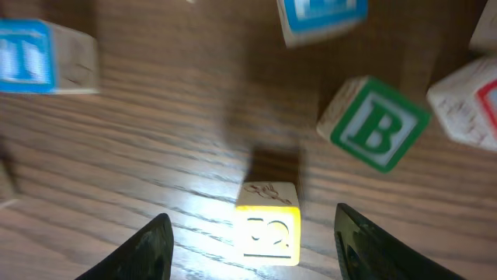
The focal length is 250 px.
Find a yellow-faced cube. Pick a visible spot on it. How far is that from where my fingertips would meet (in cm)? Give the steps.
Where the fingertips would meet: pixel (245, 231), depth ≈ 9.5 cm
Yellow-faced cube: pixel (268, 210), depth ≈ 11.3 cm
Forward = object depth - fingertip depth = 11.3 - 9.5 = 1.8 cm
Right of the fingertips ≈ 1.0 cm
Down from the fingertips ≈ -0.3 cm
Straight-line distance = √(forward² + right² + down²) = √(1.8² + 1.0² + (-0.3)²) = 2.1 cm
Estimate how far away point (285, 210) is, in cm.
11.2
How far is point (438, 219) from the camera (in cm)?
13.7
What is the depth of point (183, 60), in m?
0.134
